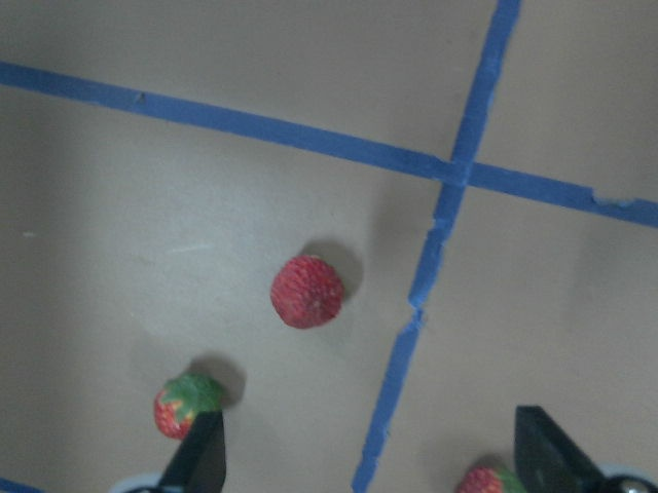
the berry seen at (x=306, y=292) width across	0.029 m.
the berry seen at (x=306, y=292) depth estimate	0.192 m.
